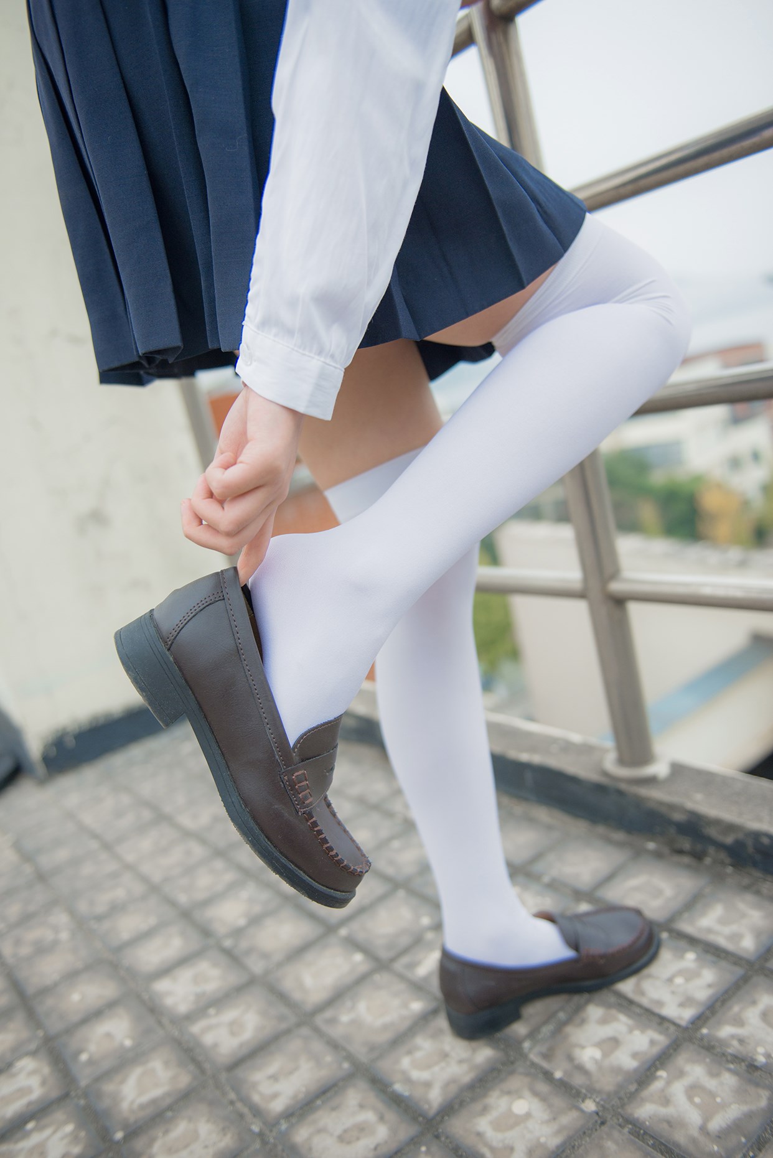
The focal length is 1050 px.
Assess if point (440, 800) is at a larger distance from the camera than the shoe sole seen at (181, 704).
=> yes
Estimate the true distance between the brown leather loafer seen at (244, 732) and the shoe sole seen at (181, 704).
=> 5.5 cm
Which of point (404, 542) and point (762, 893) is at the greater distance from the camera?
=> point (762, 893)
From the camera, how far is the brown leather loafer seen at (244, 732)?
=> 75.8 cm
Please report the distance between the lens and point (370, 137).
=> 66.6 cm
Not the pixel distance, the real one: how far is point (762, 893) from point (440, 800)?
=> 41.7 cm
